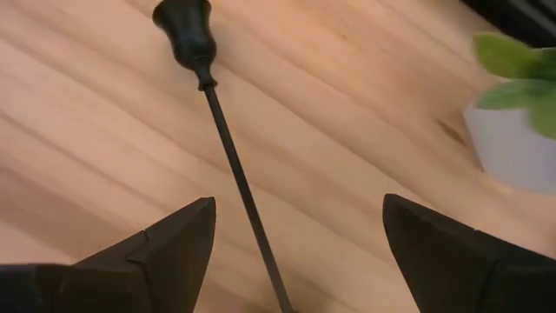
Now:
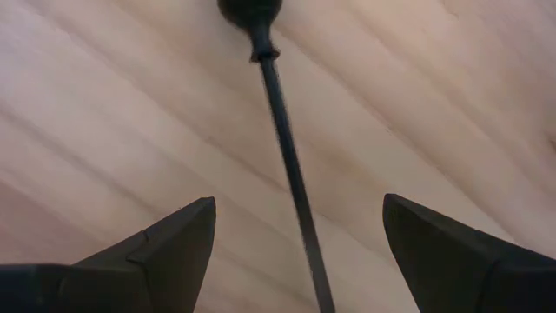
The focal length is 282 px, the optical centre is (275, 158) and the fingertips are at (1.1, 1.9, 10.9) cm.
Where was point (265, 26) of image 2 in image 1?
[205, 66]
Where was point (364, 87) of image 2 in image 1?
[292, 100]
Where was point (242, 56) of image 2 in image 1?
[196, 86]
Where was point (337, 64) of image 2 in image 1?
[268, 85]
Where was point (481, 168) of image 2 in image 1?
[398, 154]
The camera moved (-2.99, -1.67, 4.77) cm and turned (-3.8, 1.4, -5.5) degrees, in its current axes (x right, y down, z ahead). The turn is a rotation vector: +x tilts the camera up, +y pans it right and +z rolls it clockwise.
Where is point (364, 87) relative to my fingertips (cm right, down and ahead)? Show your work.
Match in image 1: (292, 100)
Lens distortion: small
Without the rotation = (292, 100) rotated by (3.8, -1.4, 5.5) degrees = (292, 82)
Disparity in x = 292 - 364 = -72 px
Pixels from centre = 292 - 275 = 17 px
Depth = (focal length * move right - pixels from centre * move ahead) / disparity = (282 * (-2.99) - 17 * 4.77) / (-72) = (-843.18 - 81.09) / (-72) = -924.27 / (-72) = 12.8 cm
Right of the camera = (x - centre x) * depth / focal length = (364 - 275) * 12.8 / 282 = 4.0 cm
Down from the camera = (y - centre y) * depth / focal length = (87 - 158) * 12.8 / 282 = -3.2 cm
Offset = (right, down, depth) - fingertips = (4.0, -3.2, 12.8) - (1.1, 1.9, 10.9) = (2.9, -5.1, 1.9) cm
Would the fingertips close on that exact spot? no
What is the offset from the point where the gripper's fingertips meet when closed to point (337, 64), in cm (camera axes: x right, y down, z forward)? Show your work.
Match in image 1: (268, 85)
Lens distortion: small
Without the rotation = (268, 85) rotated by (3.8, -1.4, 5.5) degrees = (269, 64)
Disparity in x = 269 - 337 = -68 px
Pixels from centre = 269 - 275 = -6 px
Depth = (focal length * move right - pixels from centre * move ahead) / disparity = (282 * (-2.99) - (-6) * 4.77) / (-68) = (-843.18 - (-28.62)) / (-68) = -814.56 / (-68) = 12.0 cm
Right of the camera = (x - centre x) * depth / focal length = (337 - 275) * 12.0 / 282 = 2.6 cm
Down from the camera = (y - centre y) * depth / focal length = (64 - 158) * 12.0 / 282 = -4.0 cm
Offset = (right, down, depth) - fingertips = (2.6, -4.0, 12.0) - (1.1, 1.9, 10.9) = (1.5, -5.9, 1.1) cm
Would the fingertips close on that exact spot? no
